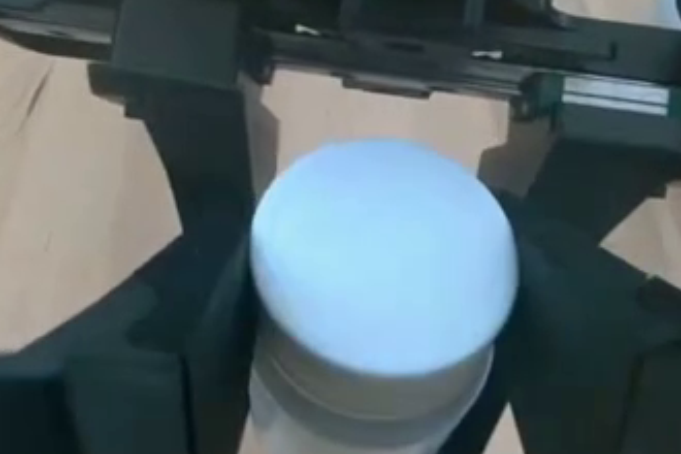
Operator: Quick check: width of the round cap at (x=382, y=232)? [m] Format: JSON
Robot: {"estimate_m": 0.034}
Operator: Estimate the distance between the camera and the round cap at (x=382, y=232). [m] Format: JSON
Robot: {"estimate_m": 0.089}
